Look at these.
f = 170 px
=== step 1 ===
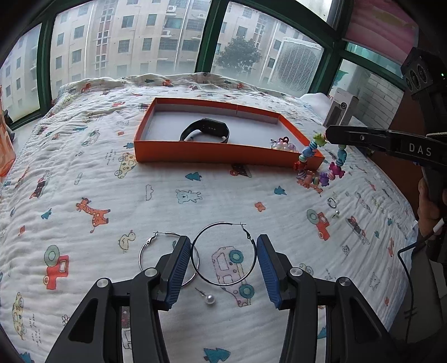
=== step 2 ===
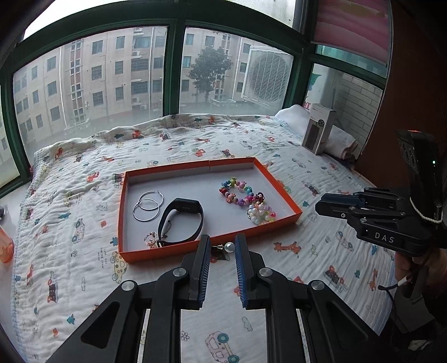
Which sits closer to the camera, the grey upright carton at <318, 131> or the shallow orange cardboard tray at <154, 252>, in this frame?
The shallow orange cardboard tray.

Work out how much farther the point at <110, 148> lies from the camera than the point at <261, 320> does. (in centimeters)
About 24.1 centimeters.

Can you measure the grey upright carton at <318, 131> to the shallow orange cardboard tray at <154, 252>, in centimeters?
About 60.0 centimeters.

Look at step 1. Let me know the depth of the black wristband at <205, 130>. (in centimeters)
About 27.5 centimeters.

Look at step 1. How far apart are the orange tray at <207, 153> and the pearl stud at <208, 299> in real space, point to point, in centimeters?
About 16.6 centimeters.

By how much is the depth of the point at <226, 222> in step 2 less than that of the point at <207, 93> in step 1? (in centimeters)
15.9 centimeters.

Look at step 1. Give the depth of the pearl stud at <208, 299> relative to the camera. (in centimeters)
About 10.9 centimeters.

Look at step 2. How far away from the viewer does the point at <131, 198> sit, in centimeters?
About 29.7 centimeters.

